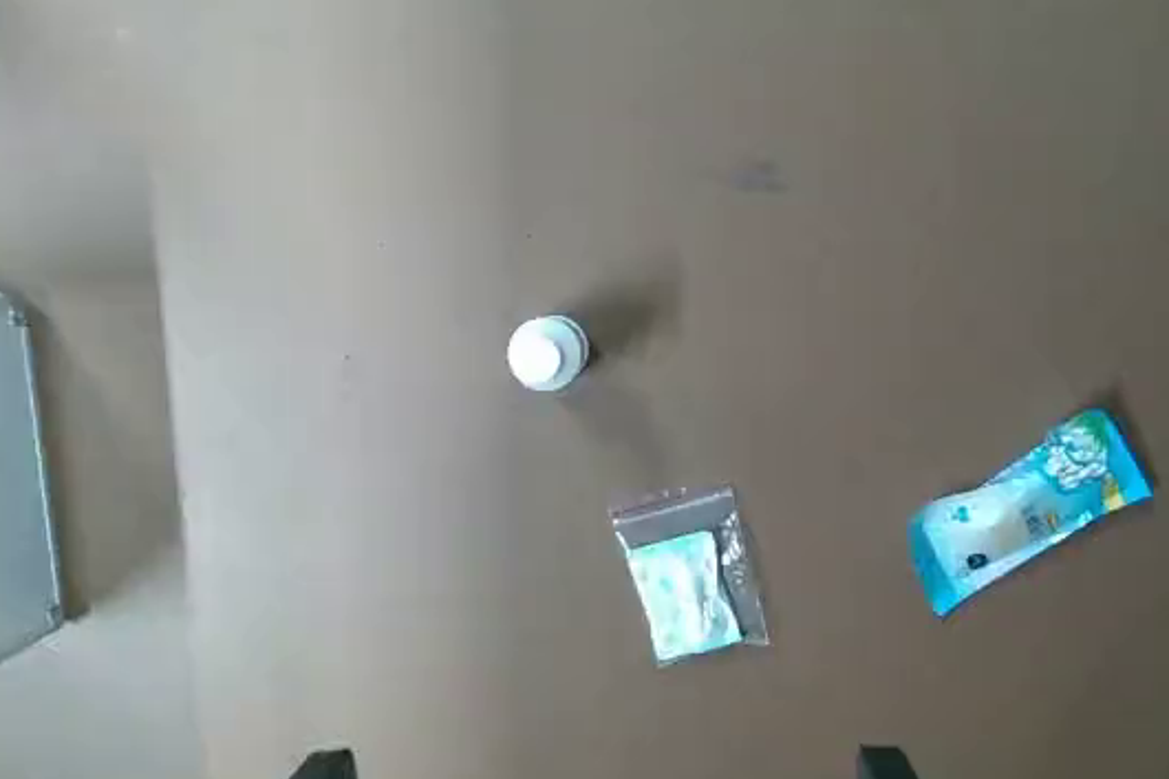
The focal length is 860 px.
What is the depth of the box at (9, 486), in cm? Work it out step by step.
Physical size ≈ 24.8 cm
Edge pixels: (9, 292), (9, 656)
Apparent size = 656 - 292 = 364 px
Distance from the camera = focal length · physical size / apparent size = 860 · 24.8 / 364 = 58.6 cm
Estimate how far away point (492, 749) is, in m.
0.65
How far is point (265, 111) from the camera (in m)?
0.57
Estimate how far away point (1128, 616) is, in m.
0.63
